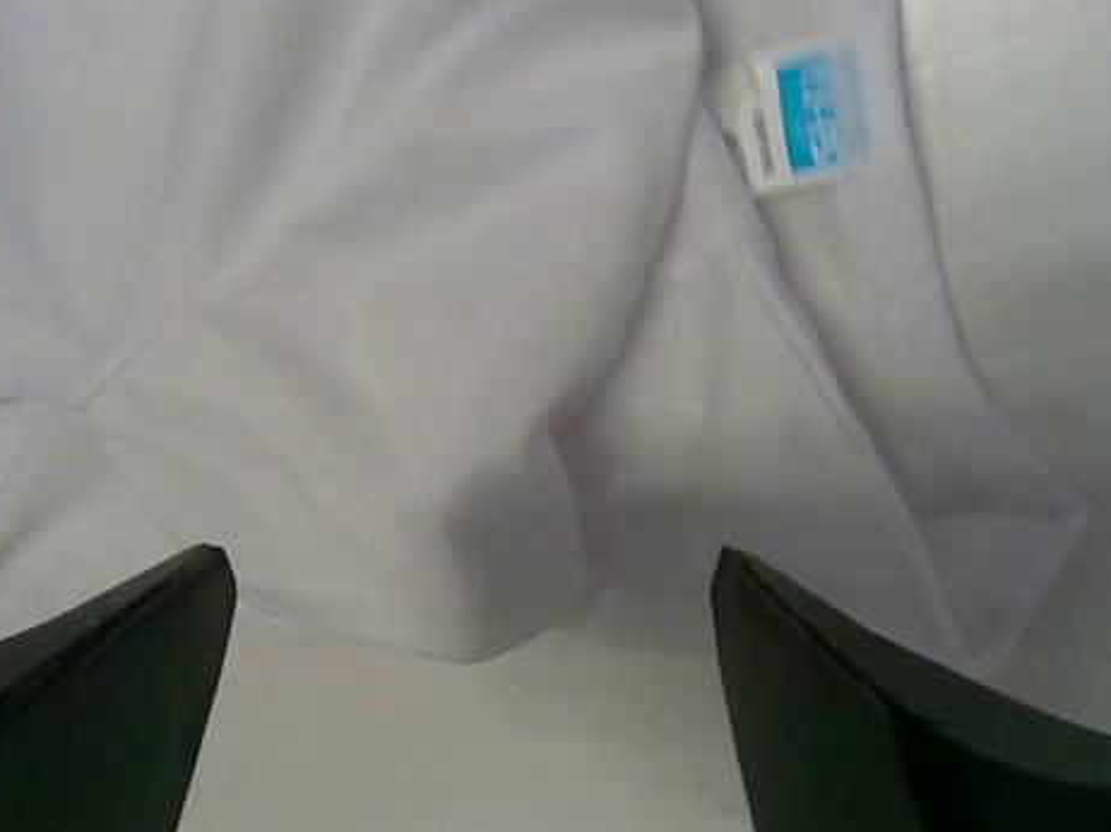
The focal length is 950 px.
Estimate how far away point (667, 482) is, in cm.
21.5
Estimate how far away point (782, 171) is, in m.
0.18
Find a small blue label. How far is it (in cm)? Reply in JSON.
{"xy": [806, 75], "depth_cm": 17.5}
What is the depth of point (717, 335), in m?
0.20
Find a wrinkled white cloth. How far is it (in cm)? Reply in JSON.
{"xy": [294, 224], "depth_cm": 23.6}
